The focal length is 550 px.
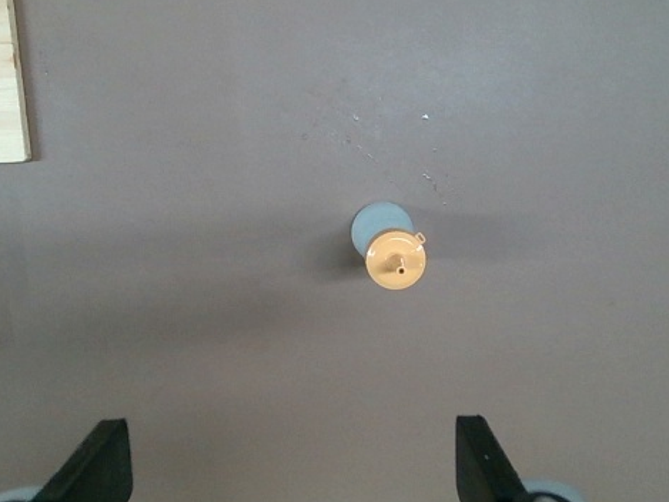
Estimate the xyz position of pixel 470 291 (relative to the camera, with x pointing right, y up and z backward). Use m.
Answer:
(0.161, -0.048, -0.659)

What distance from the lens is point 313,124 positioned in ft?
2.037

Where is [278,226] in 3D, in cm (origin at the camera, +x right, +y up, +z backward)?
(-6.5, 3.0, -64.4)

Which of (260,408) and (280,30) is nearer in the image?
(280,30)

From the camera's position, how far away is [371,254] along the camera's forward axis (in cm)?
48.7

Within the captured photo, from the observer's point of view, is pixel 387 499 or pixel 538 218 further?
pixel 387 499

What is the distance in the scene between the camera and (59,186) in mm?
636

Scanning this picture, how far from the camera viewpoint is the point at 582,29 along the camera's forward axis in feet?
1.961

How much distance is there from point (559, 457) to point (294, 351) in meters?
0.358

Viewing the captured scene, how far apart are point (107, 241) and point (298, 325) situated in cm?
24.7

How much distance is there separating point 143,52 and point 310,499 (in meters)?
0.580

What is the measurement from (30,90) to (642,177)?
2.323 ft

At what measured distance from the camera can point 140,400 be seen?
0.689 metres

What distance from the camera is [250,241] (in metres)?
0.648

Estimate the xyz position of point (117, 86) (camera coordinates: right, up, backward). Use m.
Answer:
(-0.246, 0.187, -0.613)

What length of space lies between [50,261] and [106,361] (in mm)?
138

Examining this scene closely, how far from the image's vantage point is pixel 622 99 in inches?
24.13

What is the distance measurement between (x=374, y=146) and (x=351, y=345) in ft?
0.786

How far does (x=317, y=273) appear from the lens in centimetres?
65.5

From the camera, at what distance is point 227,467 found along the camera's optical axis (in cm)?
70.6

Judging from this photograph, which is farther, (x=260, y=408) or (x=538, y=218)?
(x=260, y=408)
